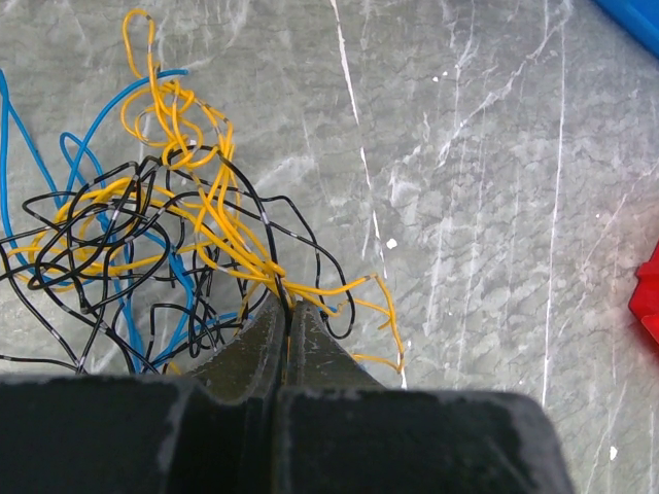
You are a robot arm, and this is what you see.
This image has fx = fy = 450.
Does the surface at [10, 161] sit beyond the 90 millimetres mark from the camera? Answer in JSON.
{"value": true}

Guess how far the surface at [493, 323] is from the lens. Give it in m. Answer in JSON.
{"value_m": 0.301}

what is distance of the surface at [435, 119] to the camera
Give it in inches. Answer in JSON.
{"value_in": 11.8}

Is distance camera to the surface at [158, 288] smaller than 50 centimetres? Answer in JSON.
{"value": true}

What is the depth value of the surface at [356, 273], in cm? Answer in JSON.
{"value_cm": 26.0}

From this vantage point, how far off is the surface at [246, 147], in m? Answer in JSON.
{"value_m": 0.239}

